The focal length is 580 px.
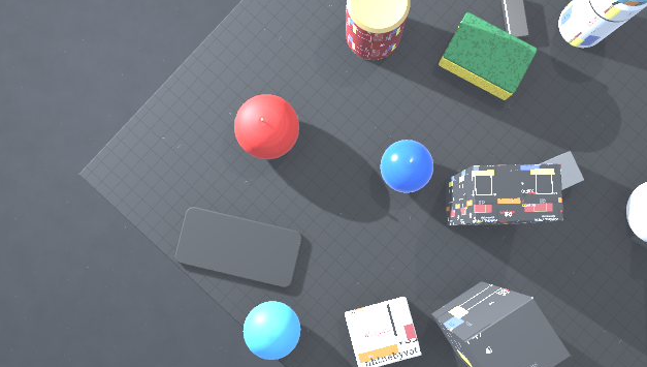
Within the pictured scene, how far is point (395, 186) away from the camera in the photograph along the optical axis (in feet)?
2.343

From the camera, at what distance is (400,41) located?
0.778 m

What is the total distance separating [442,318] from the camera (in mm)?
681

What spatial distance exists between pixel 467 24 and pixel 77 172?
4.411 feet

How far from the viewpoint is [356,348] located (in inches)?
28.14

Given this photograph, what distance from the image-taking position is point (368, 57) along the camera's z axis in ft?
2.501

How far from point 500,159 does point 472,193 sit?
176mm

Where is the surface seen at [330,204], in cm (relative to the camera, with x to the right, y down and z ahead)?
(1.0, 2.7, 76.0)

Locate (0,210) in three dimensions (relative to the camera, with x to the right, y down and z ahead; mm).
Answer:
(-944, 79, 1712)

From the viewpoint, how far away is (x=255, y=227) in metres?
0.752

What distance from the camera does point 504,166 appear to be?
600mm

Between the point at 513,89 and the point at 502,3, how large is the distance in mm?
132

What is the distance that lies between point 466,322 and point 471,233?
17.4cm

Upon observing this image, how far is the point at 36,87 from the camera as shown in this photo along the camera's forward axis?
174.3cm

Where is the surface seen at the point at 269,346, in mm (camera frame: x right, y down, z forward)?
(-63, 192, 679)

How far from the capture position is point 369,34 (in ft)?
2.230
